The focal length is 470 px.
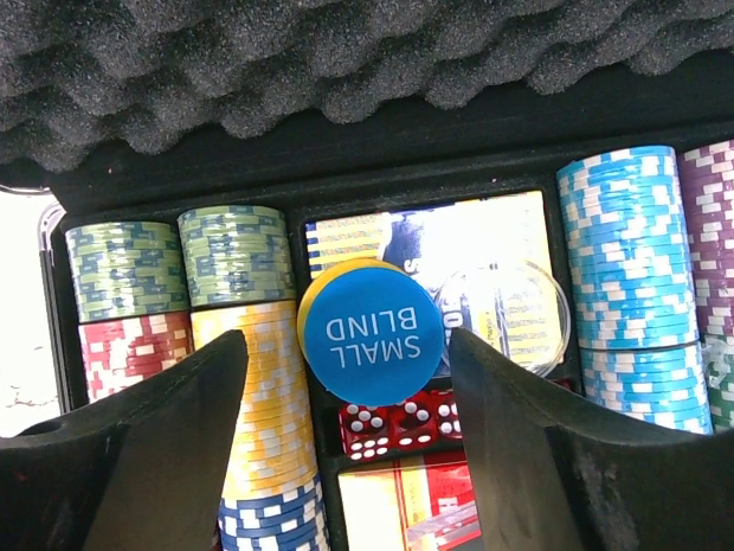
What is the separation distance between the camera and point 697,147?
164 mm

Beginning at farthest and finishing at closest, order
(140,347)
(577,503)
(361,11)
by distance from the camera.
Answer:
(140,347) → (361,11) → (577,503)

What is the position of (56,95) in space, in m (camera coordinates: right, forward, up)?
(-0.091, 0.134, 0.052)

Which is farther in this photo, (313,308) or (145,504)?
(313,308)

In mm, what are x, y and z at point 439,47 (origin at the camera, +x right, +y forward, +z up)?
(21, 131, 64)

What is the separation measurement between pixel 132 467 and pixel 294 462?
0.318 ft

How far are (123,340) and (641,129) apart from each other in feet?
0.65

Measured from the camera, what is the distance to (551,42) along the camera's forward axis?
0.14 meters

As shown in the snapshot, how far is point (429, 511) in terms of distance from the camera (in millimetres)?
174

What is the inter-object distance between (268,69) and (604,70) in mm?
112

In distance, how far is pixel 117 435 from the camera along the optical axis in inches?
2.83

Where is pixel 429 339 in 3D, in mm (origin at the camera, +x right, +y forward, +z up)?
(21, 155, -21)

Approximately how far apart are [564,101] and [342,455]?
0.15 metres

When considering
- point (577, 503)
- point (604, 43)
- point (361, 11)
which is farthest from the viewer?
point (604, 43)

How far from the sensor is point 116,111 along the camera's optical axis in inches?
5.79

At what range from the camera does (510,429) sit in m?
0.09

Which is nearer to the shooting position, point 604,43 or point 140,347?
point 604,43

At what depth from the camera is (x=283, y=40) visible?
4.54 inches

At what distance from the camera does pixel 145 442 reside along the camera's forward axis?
80mm

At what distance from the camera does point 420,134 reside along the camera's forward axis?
16.4cm

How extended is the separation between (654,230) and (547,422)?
110 mm

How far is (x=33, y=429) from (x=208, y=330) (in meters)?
0.09

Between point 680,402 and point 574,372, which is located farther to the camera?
point 574,372
